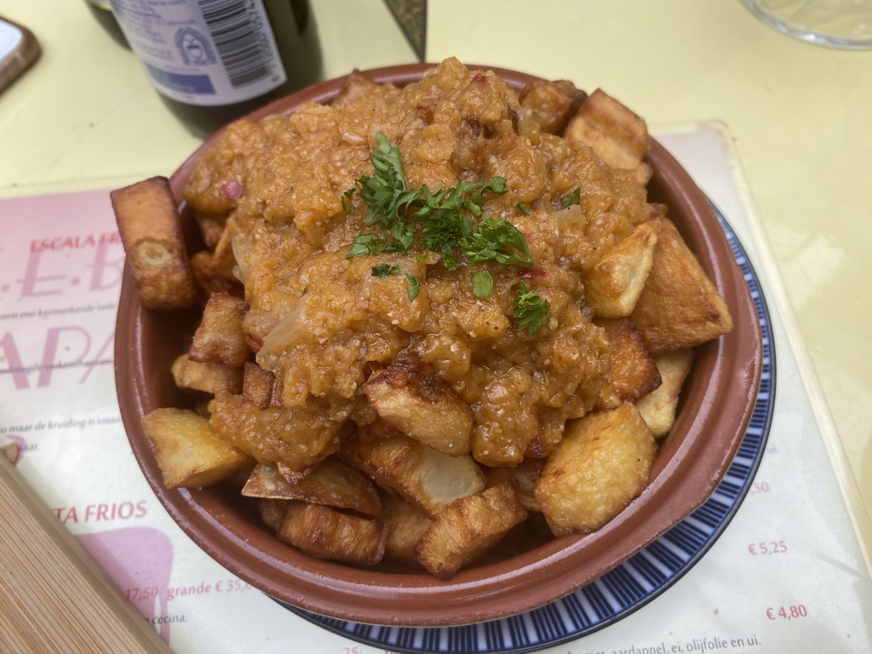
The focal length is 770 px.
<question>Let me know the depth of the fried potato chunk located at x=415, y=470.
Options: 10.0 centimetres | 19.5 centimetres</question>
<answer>19.5 centimetres</answer>
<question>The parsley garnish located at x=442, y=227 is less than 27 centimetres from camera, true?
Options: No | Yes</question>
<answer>Yes</answer>
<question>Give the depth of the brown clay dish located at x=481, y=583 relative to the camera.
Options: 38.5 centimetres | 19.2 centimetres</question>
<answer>19.2 centimetres</answer>
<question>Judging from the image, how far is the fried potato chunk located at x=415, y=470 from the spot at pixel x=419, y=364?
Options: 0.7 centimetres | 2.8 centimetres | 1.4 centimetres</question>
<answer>2.8 centimetres</answer>
